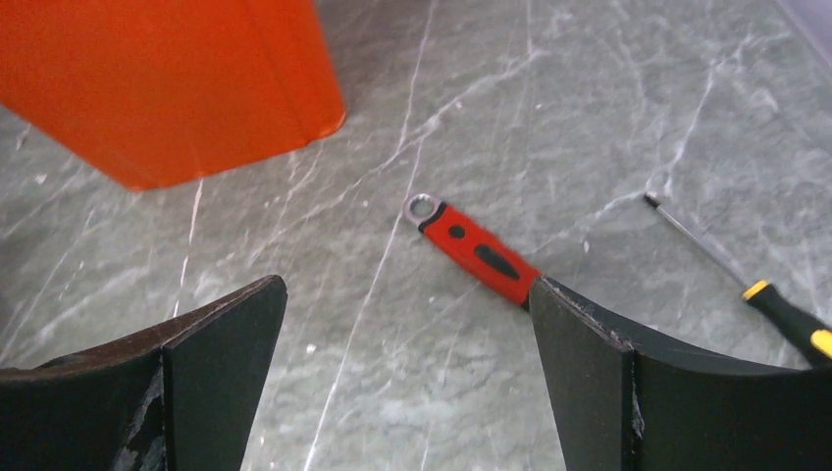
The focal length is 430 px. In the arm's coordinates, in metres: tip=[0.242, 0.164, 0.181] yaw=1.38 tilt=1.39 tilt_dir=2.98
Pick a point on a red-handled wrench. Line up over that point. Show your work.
Red-handled wrench: pixel (469, 244)
Going straight down, the gripper lands at: (452, 381)
Offset right in the picture ≈ 0.018 m
Offset up in the picture ≈ 0.099 m
Picture right, in the arm's axes = (cos(yaw), sin(yaw)) = (cos(1.38), sin(1.38)) = (0.190, 0.982)
Picture up, in the arm's axes = (-sin(yaw), cos(yaw)) = (-0.982, 0.190)
Move = offset right · picture right + offset up · picture up = 0.018 · (0.190, 0.982) + 0.099 · (-0.982, 0.190) = (-0.094, 0.036) m
Target = tip + move = (0.242, 0.164) + (-0.094, 0.036) = (0.148, 0.200) m
Distance to move = √((-0.094)² + 0.036²) = 0.101 m
Lined up already (within 0.02 m)? 0.101 ≥ 0.02, so no
